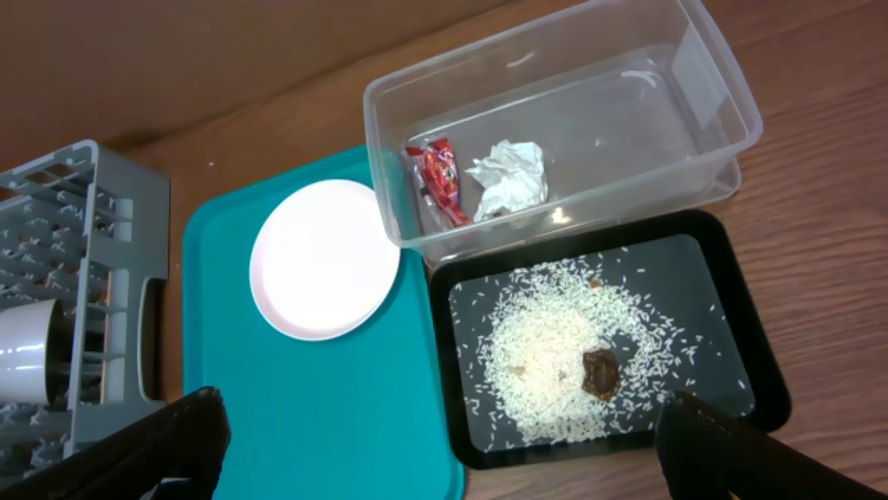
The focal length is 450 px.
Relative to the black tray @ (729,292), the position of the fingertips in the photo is lower.
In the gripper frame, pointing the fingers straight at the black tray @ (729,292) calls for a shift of 25.3 cm to the right and 12.8 cm down.
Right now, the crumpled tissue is 36.6 cm from the gripper tips.
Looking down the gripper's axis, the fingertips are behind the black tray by 27.3 cm.
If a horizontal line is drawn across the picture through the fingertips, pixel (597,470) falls below it.
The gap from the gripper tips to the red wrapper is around 41.7 cm.
